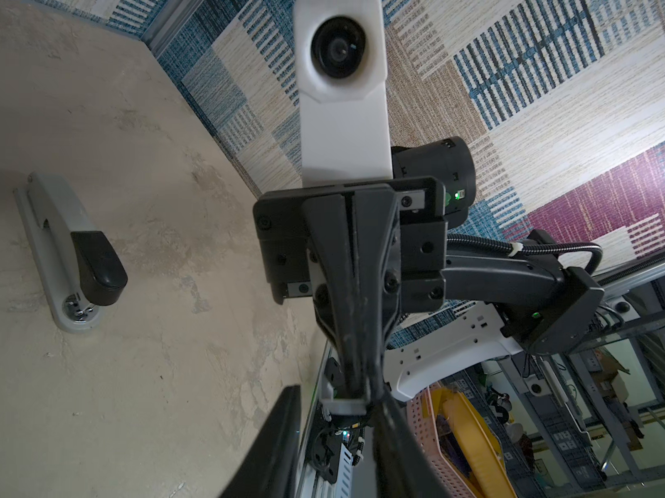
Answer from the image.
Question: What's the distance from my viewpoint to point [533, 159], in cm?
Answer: In this image, the depth of point [533, 159] is roughly 58.4 cm.

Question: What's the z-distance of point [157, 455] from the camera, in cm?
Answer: Looking through the camera, point [157, 455] is about 28.3 cm away.

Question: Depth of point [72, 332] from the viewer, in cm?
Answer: From where the picture was taken, point [72, 332] is about 26.8 cm away.

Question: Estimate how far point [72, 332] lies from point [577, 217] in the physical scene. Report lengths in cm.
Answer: The Euclidean distance from point [577, 217] to point [72, 332] measures 87.6 cm.

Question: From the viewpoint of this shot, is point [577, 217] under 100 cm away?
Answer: yes

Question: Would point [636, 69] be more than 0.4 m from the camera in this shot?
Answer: yes

